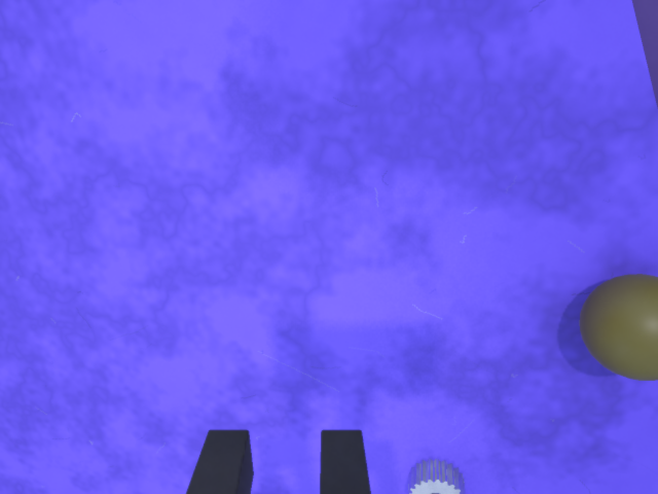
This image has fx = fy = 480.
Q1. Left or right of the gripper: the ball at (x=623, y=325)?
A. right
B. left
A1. A

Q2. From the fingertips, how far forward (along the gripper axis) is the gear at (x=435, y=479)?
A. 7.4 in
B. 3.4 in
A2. B

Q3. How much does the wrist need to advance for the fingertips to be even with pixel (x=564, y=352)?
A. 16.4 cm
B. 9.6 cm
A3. B

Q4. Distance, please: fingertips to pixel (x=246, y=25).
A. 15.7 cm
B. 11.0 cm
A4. A

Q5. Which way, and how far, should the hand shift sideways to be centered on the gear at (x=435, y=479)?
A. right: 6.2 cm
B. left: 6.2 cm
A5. A

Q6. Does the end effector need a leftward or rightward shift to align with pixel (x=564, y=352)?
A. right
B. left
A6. A

